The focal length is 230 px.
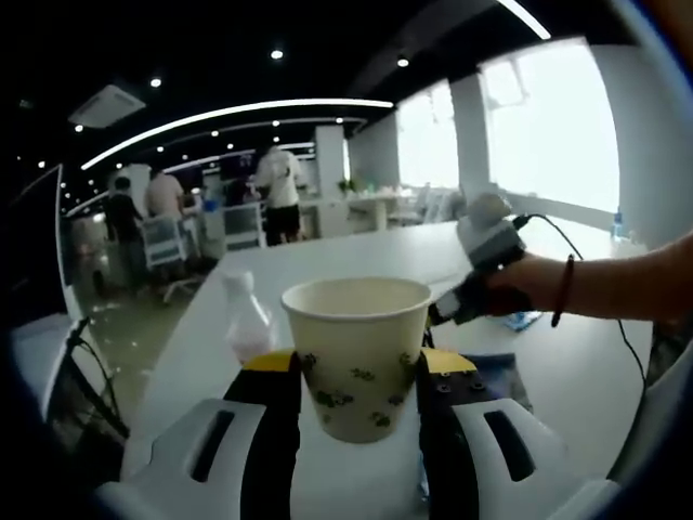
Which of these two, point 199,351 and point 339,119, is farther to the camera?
point 339,119

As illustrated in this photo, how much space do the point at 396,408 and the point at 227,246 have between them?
2.44 metres

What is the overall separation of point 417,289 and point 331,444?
0.678ft

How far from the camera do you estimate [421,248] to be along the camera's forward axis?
0.82 meters

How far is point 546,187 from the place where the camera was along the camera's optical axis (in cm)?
168.6

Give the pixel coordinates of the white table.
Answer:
(585, 379)

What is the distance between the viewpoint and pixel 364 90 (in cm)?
350.2

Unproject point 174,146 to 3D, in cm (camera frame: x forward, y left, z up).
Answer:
(380.5, 435.6, 256.4)

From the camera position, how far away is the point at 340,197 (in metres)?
3.42

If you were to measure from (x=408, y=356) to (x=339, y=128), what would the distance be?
6.19 m

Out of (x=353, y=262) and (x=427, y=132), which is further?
(x=427, y=132)

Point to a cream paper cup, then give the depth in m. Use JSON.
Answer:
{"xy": [354, 352], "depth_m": 0.076}

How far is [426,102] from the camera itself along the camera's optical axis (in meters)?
3.24

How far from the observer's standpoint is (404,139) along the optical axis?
13.495ft

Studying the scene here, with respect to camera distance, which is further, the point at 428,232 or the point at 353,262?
the point at 428,232

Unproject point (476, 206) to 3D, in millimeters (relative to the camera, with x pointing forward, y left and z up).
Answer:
(222, -132, 51)

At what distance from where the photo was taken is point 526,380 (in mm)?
215

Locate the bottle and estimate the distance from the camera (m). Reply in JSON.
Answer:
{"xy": [246, 322], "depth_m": 0.205}

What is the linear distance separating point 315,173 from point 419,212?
385.5 centimetres

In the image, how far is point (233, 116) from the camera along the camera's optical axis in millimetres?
3794
